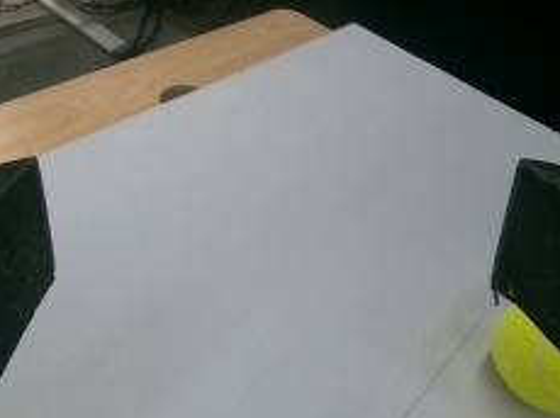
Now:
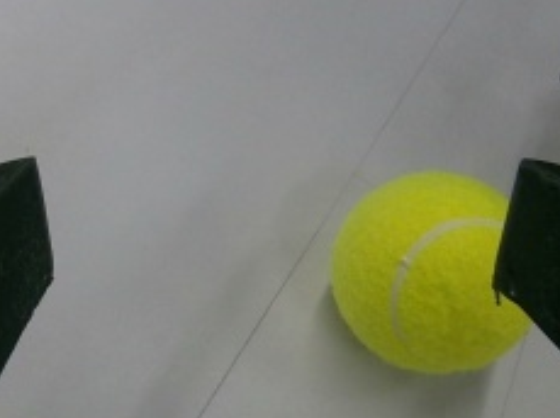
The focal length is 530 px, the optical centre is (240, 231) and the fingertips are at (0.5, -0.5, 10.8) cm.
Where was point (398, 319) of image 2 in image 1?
[540, 367]
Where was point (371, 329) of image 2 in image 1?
[521, 374]
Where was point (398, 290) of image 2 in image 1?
[541, 350]
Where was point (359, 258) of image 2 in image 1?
[516, 331]
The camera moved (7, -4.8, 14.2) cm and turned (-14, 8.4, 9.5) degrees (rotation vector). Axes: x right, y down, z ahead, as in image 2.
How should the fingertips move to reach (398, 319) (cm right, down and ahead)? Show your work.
In image 1: (540, 367)
Lens distortion: small
With the camera's turn undone = (540, 367) rotated by (14, -8.4, -9.5) degrees = (446, 190)
Shift in y = 190 - 319 = -129 px
Pixels from centre = 190 - 231 = -41 px
Depth = (focal length * move down - pixels from centre * move ahead) / shift = (530 * (-4.8) - (-41) * 14.2) / (-129) = (-2544 - (-582.2)) / (-129) = -1961.8 / (-129) = 15.2 cm
Right of the camera = (x - centre x) * depth / focal length = (398 - 240) * 15.2 / 530 = 4.5 cm
Down from the camera = (y - centre y) * depth / focal length = (319 - 231) * 15.2 / 530 = 2.5 cm
From the fingertips = (right, down, depth) - fingertips = (4.5, 2.5, 15.2) - (0.5, -0.5, 10.8) = (4.0, 3.0, 4.4) cm
Between the fingers? no
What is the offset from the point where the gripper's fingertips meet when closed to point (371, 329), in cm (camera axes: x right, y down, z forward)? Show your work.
In image 1: (521, 374)
Lens distortion: small
With the camera's turn undone = (521, 374) rotated by (14, -8.4, -9.5) degrees = (430, 199)
Shift in y = 199 - 329 = -130 px
Pixels from centre = 199 - 231 = -32 px
Depth = (focal length * move down - pixels from centre * move ahead) / shift = (530 * (-4.8) - (-32) * 14.2) / (-130) = (-2544 - (-454.4)) / (-130) = -2089.6 / (-130) = 16.1 cm
Right of the camera = (x - centre x) * depth / focal length = (371 - 240) * 16.1 / 530 = 4.0 cm
Down from the camera = (y - centre y) * depth / focal length = (329 - 231) * 16.1 / 530 = 3.0 cm
From the fingertips = (right, down, depth) - fingertips = (4.0, 3.0, 16.1) - (0.5, -0.5, 10.8) = (3.5, 3.5, 5.3) cm
Between the fingers? no
